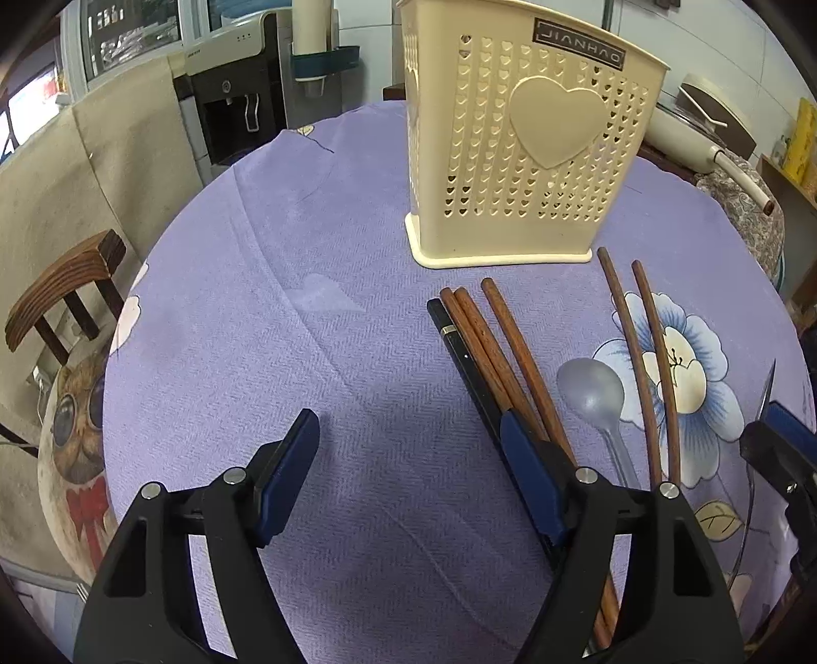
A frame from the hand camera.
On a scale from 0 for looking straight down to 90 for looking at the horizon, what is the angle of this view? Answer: about 35°
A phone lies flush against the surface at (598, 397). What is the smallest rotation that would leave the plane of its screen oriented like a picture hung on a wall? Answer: about 89°
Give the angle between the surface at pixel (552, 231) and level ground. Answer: about 89°
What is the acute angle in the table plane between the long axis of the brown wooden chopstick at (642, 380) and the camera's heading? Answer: about 16°
